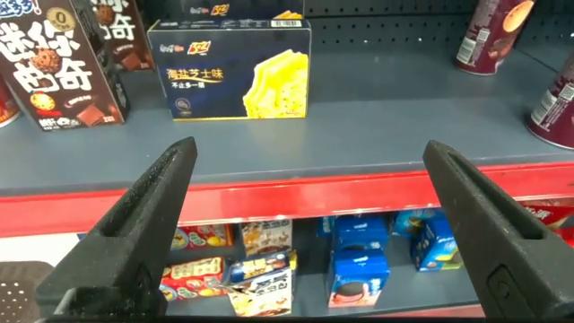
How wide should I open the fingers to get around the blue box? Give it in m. 0.102
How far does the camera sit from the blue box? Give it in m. 0.308
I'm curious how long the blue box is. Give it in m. 0.154
